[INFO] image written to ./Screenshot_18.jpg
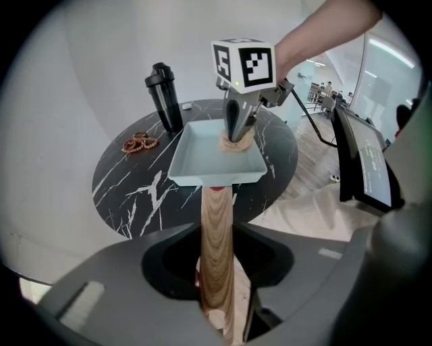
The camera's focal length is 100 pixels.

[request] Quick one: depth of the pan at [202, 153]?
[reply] 24 centimeters
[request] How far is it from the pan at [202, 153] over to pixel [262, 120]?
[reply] 27 centimeters
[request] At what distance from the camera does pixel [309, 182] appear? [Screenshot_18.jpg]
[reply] 91 centimeters
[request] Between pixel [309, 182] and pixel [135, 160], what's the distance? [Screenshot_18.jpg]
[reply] 145 centimeters
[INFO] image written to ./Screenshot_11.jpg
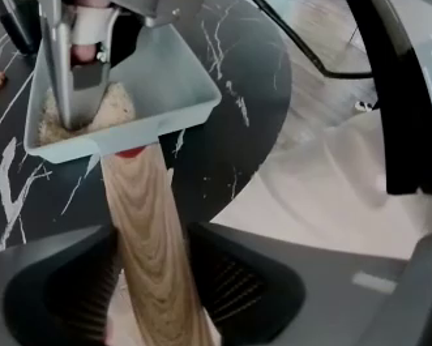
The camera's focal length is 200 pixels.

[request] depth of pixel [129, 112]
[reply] 14 centimeters
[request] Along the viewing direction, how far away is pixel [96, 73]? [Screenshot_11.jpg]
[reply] 9 centimeters
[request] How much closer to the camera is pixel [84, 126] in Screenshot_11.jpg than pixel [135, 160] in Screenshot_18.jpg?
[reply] 12 centimeters
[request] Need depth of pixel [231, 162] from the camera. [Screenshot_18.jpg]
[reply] 21 centimeters
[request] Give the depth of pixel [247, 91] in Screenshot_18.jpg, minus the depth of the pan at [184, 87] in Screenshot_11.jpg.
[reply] -7 centimeters
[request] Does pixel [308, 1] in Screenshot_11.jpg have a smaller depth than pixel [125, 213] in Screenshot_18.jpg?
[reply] no
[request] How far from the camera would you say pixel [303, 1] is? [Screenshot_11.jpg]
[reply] 206 centimeters
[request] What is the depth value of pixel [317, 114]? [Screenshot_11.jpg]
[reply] 121 centimeters
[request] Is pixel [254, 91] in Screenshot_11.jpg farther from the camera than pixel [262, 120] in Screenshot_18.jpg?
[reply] no
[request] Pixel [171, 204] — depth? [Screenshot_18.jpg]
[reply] 16 centimeters
